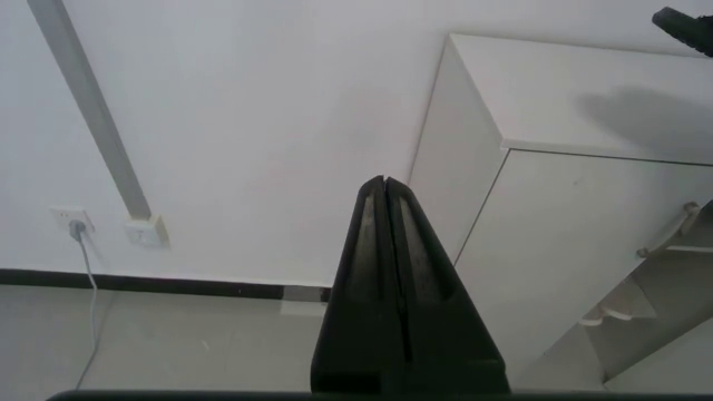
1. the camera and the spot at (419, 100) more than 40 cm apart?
Yep
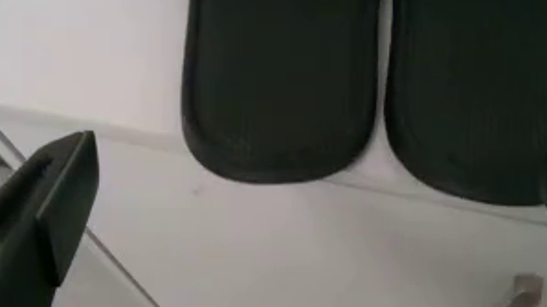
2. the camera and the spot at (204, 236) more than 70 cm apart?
Nope
